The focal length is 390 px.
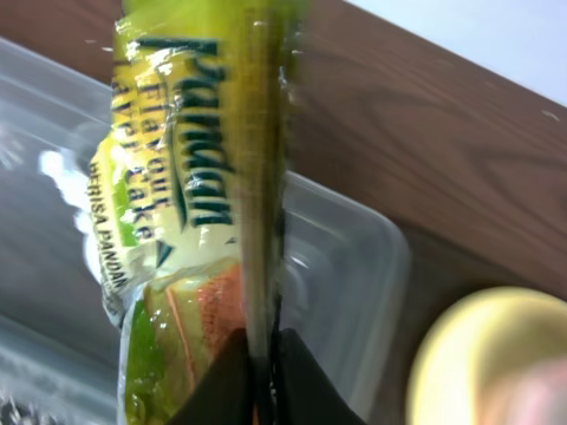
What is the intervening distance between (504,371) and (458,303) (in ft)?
0.172

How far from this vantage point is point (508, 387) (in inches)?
10.35

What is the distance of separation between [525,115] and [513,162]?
0.055 metres

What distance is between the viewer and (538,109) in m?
0.371

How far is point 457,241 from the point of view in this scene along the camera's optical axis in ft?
1.010

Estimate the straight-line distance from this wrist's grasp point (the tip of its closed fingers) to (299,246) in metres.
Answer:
0.182

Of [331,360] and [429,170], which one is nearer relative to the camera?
[331,360]

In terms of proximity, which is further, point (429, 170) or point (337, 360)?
point (429, 170)

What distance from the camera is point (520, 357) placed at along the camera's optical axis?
0.280m

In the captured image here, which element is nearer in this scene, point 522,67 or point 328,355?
point 328,355

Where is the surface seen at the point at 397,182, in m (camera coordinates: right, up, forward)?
(0.091, 0.024, 0.315)

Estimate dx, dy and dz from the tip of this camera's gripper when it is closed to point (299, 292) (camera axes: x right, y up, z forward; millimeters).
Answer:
(17, -21, 171)

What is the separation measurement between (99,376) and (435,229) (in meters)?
0.258

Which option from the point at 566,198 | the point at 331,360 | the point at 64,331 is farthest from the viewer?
the point at 566,198

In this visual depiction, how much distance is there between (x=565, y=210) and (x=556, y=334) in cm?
11.1

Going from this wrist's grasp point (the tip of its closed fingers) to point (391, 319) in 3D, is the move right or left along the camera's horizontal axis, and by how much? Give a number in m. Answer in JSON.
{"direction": "right", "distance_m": 0.083}

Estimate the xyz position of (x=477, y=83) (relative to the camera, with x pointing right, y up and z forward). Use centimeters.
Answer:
(18.1, 12.1, 36.8)

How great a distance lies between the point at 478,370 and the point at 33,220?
32.0 centimetres

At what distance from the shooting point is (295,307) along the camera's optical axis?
0.859 feet

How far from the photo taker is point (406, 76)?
354mm

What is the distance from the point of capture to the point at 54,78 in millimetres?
283

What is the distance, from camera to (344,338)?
0.264 metres

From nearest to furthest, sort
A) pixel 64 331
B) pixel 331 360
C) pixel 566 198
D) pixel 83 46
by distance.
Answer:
1. pixel 64 331
2. pixel 331 360
3. pixel 83 46
4. pixel 566 198

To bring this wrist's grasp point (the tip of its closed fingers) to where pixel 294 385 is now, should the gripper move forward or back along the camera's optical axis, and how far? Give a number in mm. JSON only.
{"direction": "back", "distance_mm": 30}

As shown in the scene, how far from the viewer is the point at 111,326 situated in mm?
234

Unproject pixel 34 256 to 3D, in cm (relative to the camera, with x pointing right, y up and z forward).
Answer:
(-16.2, -2.9, 23.8)

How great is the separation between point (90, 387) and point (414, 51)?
0.378 m
